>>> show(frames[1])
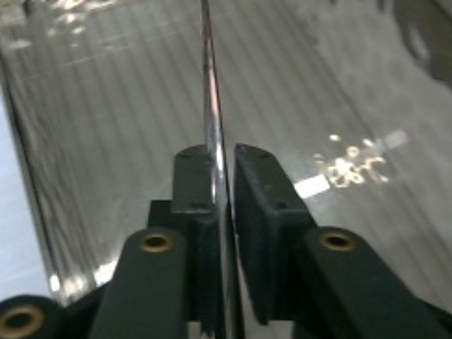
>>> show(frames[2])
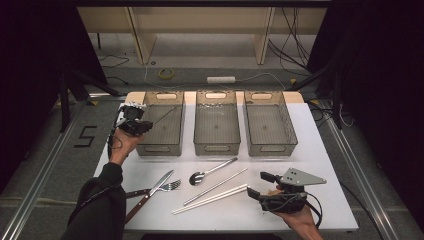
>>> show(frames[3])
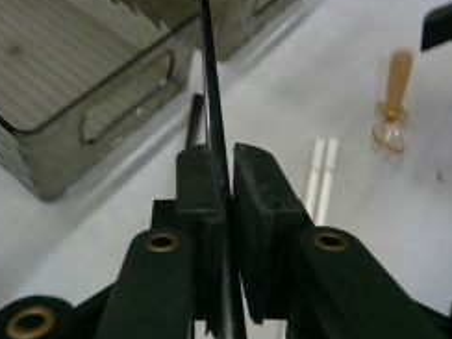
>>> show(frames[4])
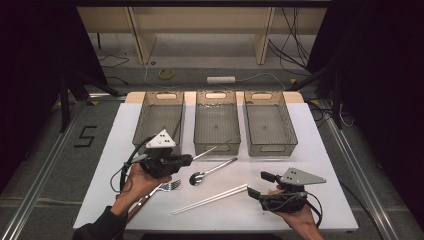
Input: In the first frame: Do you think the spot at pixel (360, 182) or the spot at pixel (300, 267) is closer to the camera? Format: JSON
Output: {"estimate": "spot at pixel (300, 267)"}
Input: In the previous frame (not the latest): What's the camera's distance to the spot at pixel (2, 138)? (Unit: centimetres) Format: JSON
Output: {"estimate_cm": 20.7}
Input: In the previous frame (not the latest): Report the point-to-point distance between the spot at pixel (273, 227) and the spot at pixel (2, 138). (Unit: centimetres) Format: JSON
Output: {"estimate_cm": 18.6}
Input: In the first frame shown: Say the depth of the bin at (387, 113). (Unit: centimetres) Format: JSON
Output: {"estimate_cm": 19.6}
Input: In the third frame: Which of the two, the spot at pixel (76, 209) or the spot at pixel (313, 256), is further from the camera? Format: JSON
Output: {"estimate": "spot at pixel (76, 209)"}
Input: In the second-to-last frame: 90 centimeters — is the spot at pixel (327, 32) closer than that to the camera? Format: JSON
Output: {"estimate": true}
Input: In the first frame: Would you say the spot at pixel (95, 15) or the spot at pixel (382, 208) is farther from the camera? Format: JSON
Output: {"estimate": "spot at pixel (95, 15)"}
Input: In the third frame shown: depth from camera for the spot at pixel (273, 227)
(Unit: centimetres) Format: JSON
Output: {"estimate_cm": 7.7}
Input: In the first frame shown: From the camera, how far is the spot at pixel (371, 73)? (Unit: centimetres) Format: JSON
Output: {"estimate_cm": 19.5}
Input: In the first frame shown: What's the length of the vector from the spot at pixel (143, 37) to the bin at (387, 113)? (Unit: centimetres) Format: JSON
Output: {"estimate_cm": 13.5}
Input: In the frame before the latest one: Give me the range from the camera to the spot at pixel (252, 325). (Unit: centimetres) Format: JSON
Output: {"estimate_cm": 23.9}
